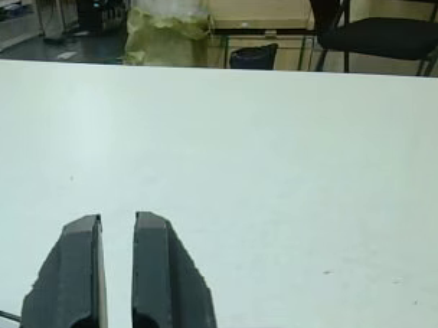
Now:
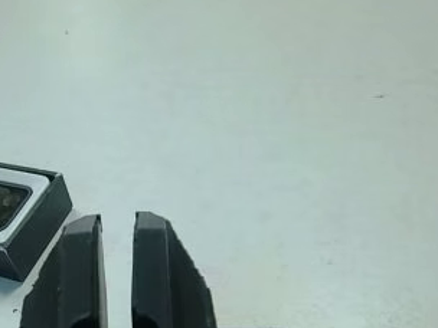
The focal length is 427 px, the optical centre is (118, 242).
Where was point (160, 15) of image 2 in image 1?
[152, 170]
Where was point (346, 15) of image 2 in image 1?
[305, 189]
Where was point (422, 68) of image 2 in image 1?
[365, 248]
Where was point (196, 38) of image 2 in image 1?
[180, 197]
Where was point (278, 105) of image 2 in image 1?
[244, 272]
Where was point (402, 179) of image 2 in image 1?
out of view
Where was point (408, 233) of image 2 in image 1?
out of view
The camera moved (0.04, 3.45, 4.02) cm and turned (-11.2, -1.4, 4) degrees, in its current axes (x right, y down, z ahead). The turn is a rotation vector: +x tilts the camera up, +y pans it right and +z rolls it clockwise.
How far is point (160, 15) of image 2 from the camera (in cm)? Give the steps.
Match in image 1: (152, 170)
Lens distortion: small
With the camera's turn undone = (152, 170) rotated by (11.2, 1.4, -4) degrees = (156, 77)
Disparity in y = 77 - 15 = 62 px
Pixels from centre = 77 - 242 = -165 px
Depth = (focal length × move down - pixels from centre × move ahead) / disparity = (427 × 3.45 - (-165) × 4.02) / 62 = (1473.15 - (-663.3)) / 62 = 2136.45 / 62 = 34.5 cm
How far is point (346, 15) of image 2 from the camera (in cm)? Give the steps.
Match in image 1: (305, 189)
Lens distortion: small
With the camera's turn undone = (305, 189) rotated by (11.2, 1.4, -4) degrees = (320, 85)
Disparity in y = 85 - 15 = 70 px
Pixels from centre = 85 - 242 = -157 px
Depth = (focal length × move down - pixels from centre × move ahead) / disparity = (427 × 3.45 - (-157) × 4.02) / 70 = (1473.15 - (-631.14)) / 70 = 2104.29 / 70 = 30.1 cm
